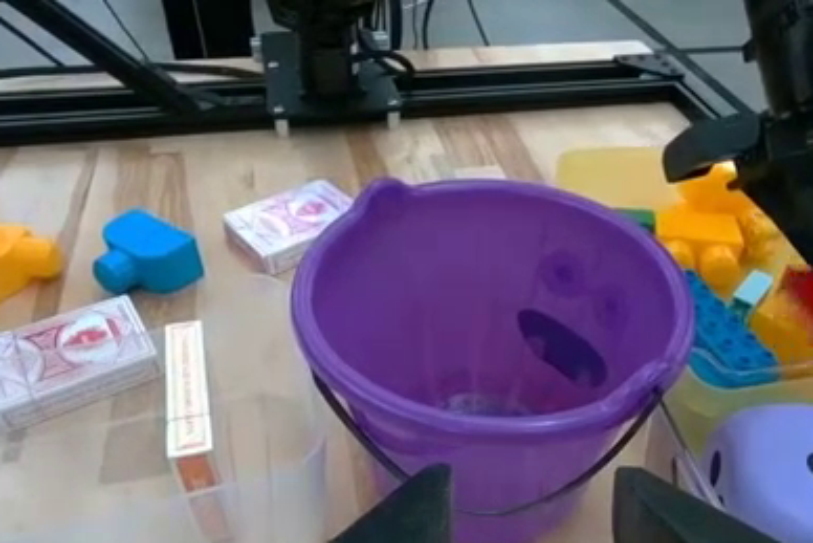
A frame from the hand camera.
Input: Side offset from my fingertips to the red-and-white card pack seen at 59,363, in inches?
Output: left by 10.0in
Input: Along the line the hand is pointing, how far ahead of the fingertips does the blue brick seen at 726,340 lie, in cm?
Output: 28.9cm
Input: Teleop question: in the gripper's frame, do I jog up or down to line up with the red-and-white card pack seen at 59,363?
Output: down
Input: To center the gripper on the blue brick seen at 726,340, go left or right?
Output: right
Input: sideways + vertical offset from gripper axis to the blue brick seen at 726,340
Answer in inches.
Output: right by 5.5in, down by 2.6in
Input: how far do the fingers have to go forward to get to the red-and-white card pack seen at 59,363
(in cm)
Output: 28.0cm
